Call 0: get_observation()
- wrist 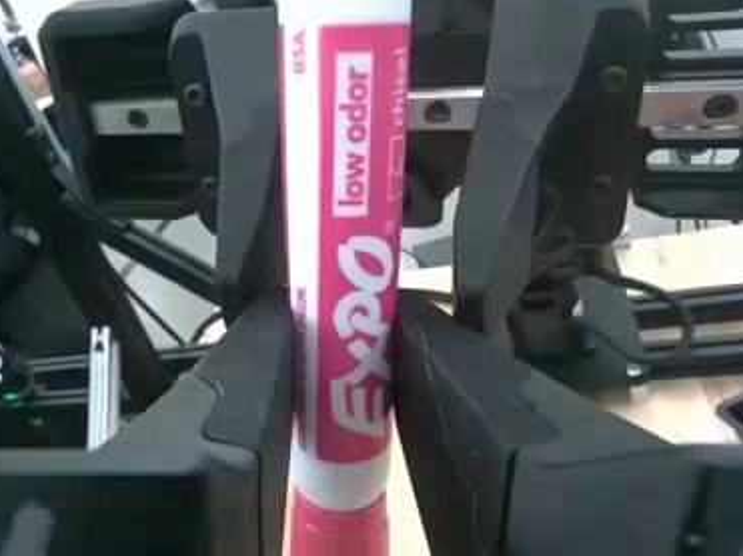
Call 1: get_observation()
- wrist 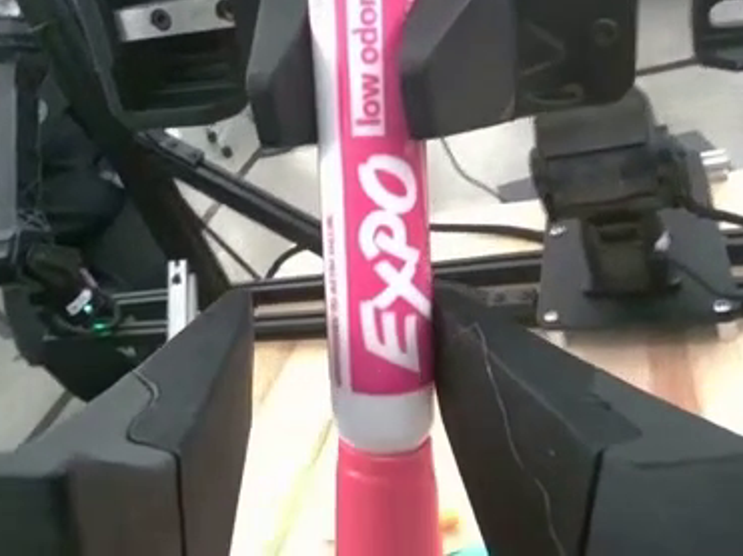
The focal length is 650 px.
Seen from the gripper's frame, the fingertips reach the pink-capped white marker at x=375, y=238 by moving 0.4 centimetres right, 1.7 centimetres up and 0.9 centimetres back.
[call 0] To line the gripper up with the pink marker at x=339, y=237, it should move 0.2 centimetres left and 2.0 centimetres up.
